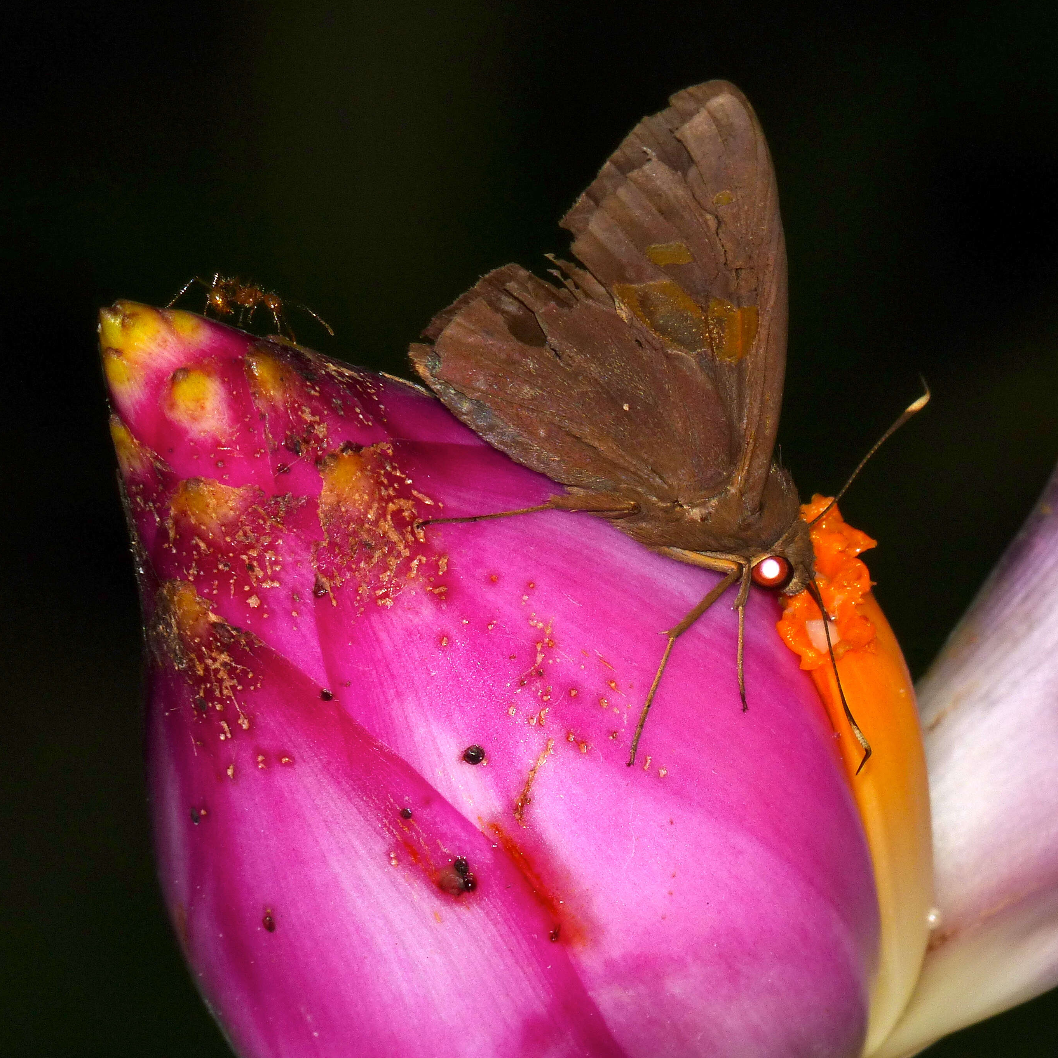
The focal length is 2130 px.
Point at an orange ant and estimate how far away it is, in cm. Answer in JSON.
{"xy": [245, 302], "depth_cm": 11.1}
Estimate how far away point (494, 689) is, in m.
0.098
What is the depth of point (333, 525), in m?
0.098
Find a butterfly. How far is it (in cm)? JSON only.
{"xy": [652, 358], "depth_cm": 10.6}
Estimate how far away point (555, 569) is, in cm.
10.2
